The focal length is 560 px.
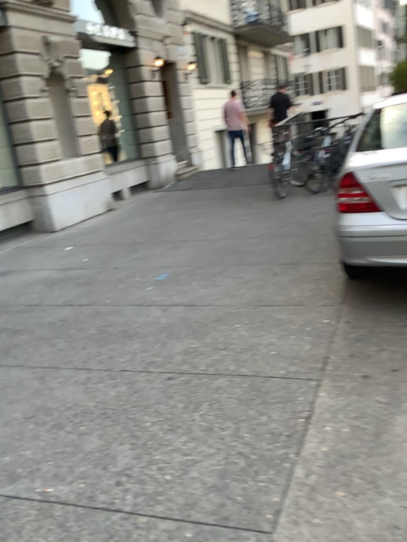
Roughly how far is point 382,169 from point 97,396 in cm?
220

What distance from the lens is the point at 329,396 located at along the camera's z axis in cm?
278

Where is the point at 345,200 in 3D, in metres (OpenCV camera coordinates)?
(0.96, -0.47, 3.70)

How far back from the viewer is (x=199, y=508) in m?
2.13

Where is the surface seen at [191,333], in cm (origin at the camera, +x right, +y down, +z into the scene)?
(-8, 43, 385)

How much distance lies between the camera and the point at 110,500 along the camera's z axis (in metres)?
2.25

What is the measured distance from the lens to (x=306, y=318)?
3.86 meters

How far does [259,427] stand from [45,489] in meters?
0.96

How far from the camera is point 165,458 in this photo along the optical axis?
246 cm

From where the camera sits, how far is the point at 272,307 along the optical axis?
4.15m

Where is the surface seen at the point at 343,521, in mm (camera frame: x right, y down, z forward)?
(489, 878, 1970)

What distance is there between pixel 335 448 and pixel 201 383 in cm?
94

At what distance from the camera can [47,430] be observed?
283 cm

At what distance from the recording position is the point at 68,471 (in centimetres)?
247

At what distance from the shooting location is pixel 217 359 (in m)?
3.38
